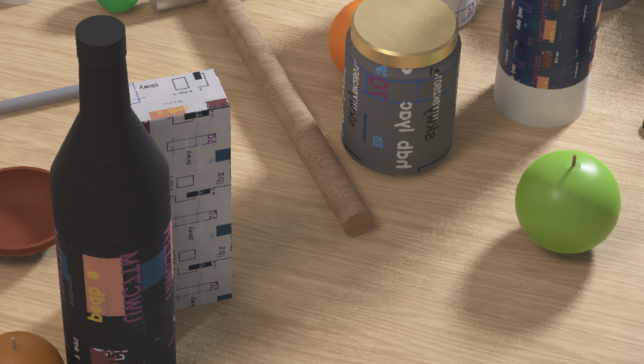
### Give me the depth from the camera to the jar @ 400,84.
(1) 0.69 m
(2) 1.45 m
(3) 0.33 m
(2) 1.45 m

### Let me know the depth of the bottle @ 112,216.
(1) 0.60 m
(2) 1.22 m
(2) 1.22 m

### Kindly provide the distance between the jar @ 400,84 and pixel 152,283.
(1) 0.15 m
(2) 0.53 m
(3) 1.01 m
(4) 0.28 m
(4) 0.28 m

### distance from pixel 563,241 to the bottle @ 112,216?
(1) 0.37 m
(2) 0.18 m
(1) 0.37 m

